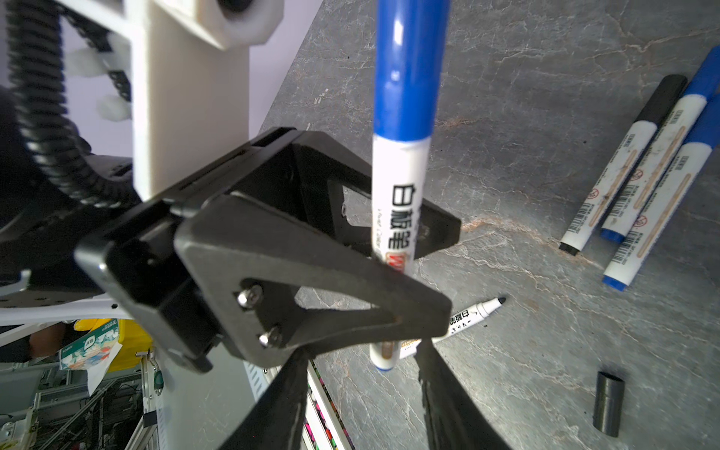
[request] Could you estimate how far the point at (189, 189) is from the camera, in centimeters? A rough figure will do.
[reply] Roughly 9cm
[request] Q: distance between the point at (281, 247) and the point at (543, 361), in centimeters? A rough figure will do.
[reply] Roughly 23cm
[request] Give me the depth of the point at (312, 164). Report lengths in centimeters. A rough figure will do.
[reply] Roughly 12cm
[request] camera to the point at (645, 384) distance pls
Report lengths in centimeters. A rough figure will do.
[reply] Roughly 17cm
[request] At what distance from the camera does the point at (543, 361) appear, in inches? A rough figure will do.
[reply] Roughly 8in
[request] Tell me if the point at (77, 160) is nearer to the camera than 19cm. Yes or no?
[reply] Yes
